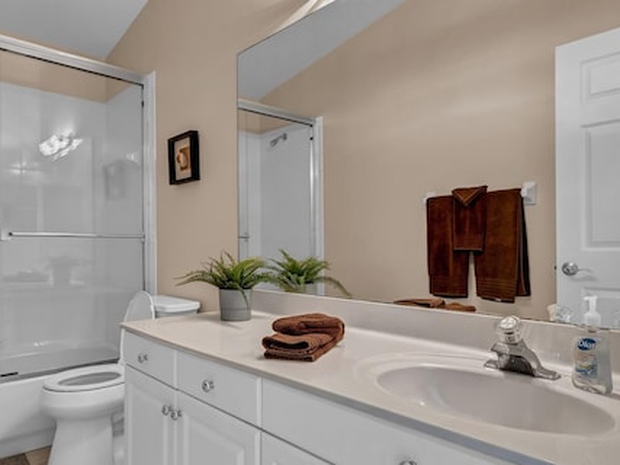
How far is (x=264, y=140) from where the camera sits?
76.7 inches

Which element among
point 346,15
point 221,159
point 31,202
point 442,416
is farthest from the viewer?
point 31,202

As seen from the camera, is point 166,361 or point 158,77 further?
point 158,77

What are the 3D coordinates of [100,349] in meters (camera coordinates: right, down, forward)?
(-1.39, 0.78, 2.86)

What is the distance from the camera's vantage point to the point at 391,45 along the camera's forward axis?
1.50m

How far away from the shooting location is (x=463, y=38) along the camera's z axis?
1.32 m

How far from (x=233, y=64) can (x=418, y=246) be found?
1.32 m

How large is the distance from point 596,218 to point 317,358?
2.37 feet

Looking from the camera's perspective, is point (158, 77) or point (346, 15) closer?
point (346, 15)

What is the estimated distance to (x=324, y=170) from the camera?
1680 millimetres

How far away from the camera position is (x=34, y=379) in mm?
2230

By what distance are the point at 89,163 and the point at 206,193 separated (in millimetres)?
1262

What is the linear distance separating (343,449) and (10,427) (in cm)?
211

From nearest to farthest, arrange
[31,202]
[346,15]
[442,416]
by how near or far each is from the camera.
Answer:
[442,416], [346,15], [31,202]

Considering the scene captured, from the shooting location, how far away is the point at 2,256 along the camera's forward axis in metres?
2.69

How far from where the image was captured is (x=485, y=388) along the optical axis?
1046 mm

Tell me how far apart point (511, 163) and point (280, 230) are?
934mm

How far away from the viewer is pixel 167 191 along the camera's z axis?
2.65 meters

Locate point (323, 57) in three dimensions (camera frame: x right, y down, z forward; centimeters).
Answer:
(4, -64, 172)

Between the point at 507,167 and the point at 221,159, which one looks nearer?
the point at 507,167

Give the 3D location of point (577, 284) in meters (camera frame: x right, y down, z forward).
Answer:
(0.63, 0.12, 1.11)

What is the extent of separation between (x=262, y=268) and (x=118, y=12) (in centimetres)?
225

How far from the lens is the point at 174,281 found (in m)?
2.55
